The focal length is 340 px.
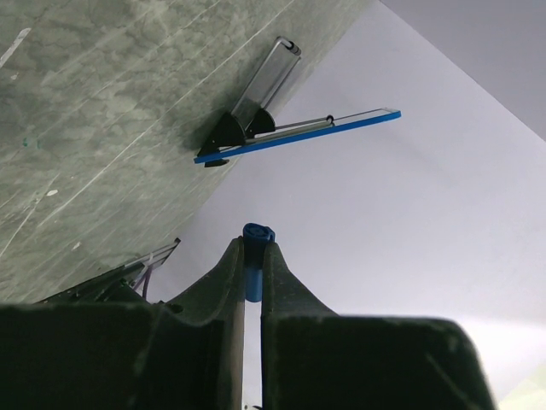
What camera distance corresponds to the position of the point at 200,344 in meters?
0.048

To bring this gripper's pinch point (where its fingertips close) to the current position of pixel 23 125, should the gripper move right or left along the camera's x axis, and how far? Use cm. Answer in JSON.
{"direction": "left", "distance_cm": 11.1}

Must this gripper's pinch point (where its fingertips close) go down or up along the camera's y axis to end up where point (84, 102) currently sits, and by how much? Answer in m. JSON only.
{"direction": "up", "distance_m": 0.074}

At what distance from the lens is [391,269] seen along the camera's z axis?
77.6cm

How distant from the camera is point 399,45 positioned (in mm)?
749

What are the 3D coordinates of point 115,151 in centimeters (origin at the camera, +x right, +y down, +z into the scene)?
(-11.5, -4.1, 24.4)

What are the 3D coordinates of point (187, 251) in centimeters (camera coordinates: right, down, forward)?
(-19.6, 10.3, 77.5)

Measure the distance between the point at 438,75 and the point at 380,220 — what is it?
1.164 feet

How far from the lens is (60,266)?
304 mm

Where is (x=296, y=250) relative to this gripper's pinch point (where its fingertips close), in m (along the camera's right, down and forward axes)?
(0.062, 0.083, 0.622)

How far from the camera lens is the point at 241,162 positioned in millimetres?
757

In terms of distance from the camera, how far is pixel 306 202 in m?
0.764

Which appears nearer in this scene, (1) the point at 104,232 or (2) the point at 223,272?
(2) the point at 223,272

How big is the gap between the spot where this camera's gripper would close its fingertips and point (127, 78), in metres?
0.131

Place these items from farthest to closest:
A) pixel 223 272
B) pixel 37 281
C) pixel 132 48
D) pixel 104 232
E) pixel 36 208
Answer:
pixel 104 232, pixel 37 281, pixel 36 208, pixel 132 48, pixel 223 272

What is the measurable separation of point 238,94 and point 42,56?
0.273 meters

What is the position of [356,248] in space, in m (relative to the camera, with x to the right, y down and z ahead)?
(0.195, 0.097, 0.772)

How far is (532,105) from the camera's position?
2.305 ft

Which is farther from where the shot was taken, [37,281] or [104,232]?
[104,232]

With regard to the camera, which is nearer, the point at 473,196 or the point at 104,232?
the point at 104,232

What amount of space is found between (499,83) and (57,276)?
868 millimetres

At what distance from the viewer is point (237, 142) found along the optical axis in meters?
0.410

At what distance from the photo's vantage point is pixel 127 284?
0.500 metres

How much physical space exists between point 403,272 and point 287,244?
278 millimetres

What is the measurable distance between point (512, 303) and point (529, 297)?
0.138ft

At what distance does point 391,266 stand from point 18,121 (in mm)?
759

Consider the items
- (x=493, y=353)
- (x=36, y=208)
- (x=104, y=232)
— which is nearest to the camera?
(x=36, y=208)
